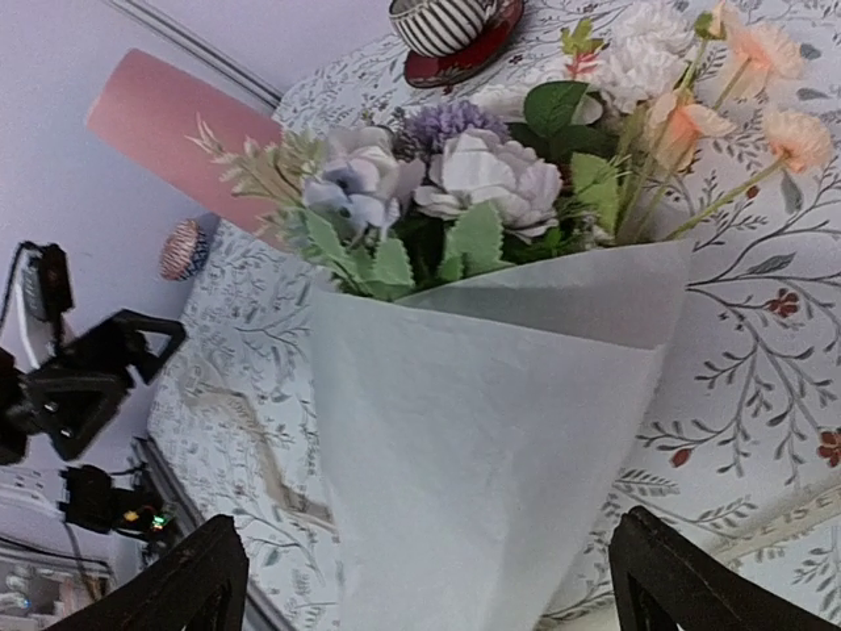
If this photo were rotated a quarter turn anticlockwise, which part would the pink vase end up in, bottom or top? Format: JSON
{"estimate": "bottom"}
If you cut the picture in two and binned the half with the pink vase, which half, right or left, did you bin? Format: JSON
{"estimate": "left"}
